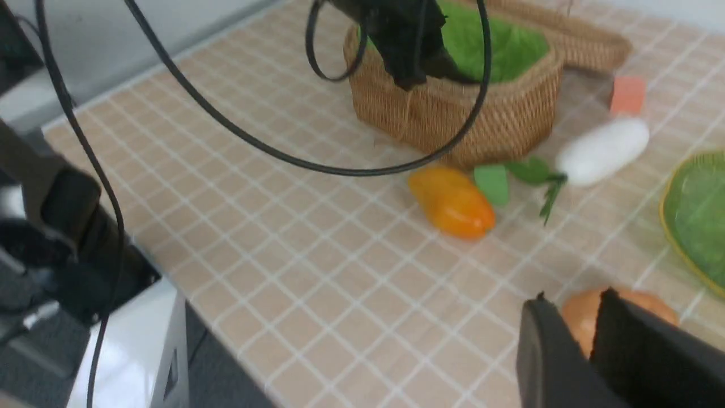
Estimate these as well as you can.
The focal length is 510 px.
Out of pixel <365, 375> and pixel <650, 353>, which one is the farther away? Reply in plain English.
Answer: Pixel <365, 375> is the farther one.
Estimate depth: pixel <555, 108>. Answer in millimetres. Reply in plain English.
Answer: About 627 mm from the camera.
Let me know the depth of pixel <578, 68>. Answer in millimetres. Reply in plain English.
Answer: Estimated at 741 mm.
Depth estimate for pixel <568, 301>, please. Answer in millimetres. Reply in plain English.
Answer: The camera is 452 mm from pixel <568, 301>.
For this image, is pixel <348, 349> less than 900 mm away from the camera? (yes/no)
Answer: yes
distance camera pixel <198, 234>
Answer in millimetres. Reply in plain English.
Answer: About 629 mm.
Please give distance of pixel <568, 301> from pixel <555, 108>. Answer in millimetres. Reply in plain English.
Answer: It's about 274 mm.
